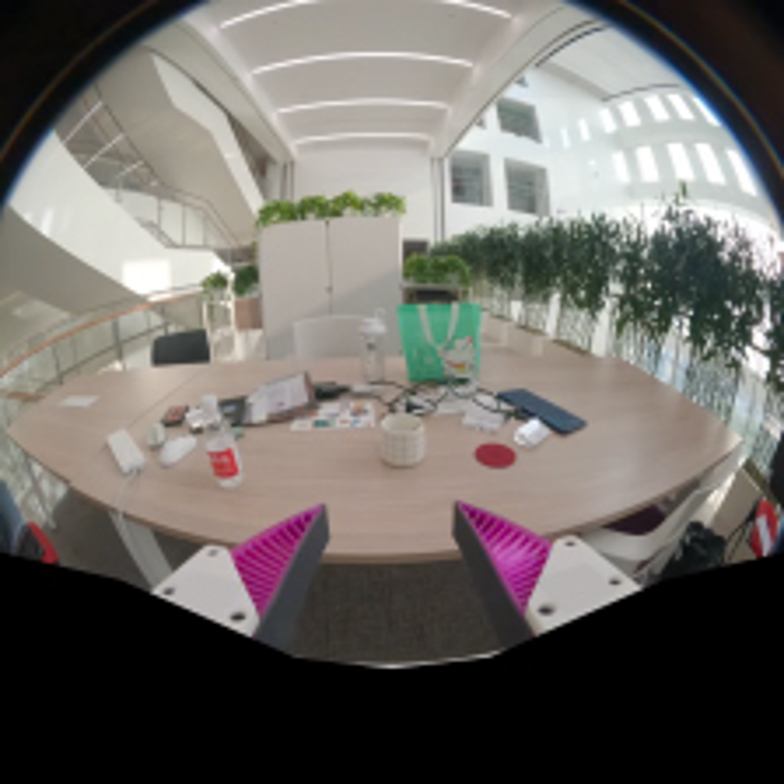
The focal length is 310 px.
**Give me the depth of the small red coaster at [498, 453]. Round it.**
It's 60 centimetres away.

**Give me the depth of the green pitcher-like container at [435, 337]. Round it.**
It's 91 centimetres away.

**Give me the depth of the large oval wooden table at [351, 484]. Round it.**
It's 52 centimetres away.

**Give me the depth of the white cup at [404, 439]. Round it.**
It's 55 centimetres away.

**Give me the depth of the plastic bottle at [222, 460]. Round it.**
It's 47 centimetres away.

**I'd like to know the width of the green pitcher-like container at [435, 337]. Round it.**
It's about 23 centimetres across.

